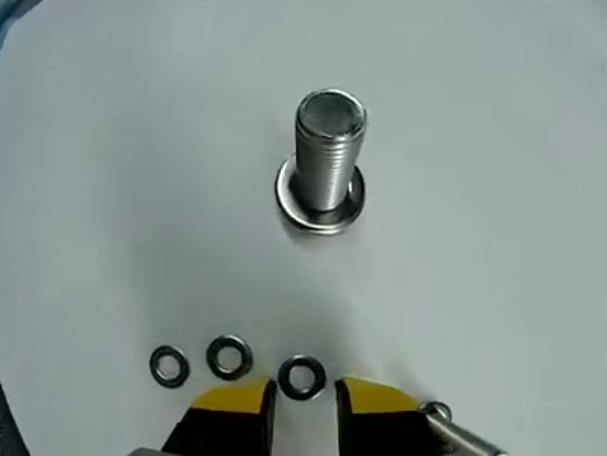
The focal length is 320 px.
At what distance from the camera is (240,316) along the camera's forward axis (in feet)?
0.423

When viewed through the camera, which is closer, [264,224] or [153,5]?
[264,224]

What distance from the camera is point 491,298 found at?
13.1cm

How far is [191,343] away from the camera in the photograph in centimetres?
12.5

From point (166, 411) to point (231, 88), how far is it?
168 mm

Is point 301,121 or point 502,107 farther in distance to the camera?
point 502,107

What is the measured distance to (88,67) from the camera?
17.6 centimetres

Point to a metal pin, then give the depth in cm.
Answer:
(464,438), 8.1 cm

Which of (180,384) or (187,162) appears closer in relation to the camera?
(180,384)

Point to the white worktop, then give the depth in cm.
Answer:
(514, 181), 15.0 cm

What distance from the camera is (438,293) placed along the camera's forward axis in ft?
0.434

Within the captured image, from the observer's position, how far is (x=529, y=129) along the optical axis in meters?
0.162

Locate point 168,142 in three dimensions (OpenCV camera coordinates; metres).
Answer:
(-0.071, -0.045, 0.153)

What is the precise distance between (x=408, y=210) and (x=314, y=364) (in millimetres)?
81

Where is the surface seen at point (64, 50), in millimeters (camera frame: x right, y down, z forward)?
(-206, -158, 187)

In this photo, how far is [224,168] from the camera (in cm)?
14.9

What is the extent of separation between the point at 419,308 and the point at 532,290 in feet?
0.223

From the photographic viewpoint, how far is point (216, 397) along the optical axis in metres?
0.086

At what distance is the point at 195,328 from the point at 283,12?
0.205 meters
